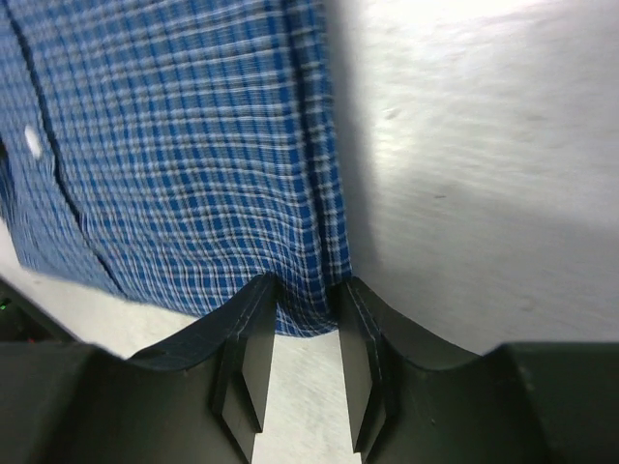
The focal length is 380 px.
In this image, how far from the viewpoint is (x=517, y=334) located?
12.0 centimetres

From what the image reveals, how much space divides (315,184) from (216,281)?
2.84 inches

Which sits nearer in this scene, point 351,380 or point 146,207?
point 351,380

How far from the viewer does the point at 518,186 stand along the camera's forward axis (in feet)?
0.339

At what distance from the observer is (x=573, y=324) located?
10.9cm

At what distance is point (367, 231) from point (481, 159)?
0.046 m

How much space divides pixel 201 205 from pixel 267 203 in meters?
0.034

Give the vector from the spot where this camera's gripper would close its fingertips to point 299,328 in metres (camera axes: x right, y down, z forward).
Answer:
(0.000, 0.021, 0.005)

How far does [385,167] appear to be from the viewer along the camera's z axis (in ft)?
0.404

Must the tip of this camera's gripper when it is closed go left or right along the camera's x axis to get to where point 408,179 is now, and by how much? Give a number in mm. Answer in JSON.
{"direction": "right", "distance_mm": 35}

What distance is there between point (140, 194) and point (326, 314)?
0.324 ft

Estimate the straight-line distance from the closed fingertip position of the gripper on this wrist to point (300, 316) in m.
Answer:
0.015

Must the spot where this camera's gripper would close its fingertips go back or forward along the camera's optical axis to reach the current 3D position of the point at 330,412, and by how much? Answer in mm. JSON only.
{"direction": "forward", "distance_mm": 40}

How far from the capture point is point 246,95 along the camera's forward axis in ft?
0.408

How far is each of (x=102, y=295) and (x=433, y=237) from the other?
0.878 feet

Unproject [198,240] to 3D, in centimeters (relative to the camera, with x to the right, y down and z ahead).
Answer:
(-4.7, 0.4, 16.5)

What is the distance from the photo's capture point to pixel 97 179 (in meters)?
0.185

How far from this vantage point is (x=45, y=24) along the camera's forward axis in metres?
0.157

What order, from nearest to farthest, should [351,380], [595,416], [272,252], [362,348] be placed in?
[595,416], [362,348], [351,380], [272,252]

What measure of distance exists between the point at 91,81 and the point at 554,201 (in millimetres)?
175

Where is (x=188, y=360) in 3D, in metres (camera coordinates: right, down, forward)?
(-0.021, 0.023, 0.066)

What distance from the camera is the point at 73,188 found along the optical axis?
0.653ft

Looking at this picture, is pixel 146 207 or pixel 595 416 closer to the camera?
pixel 595 416

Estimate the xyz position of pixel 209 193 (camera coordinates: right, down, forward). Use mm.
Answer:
(-39, -15, 150)

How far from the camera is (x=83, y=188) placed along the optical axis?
194 mm

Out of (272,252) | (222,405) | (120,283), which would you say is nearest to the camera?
(222,405)
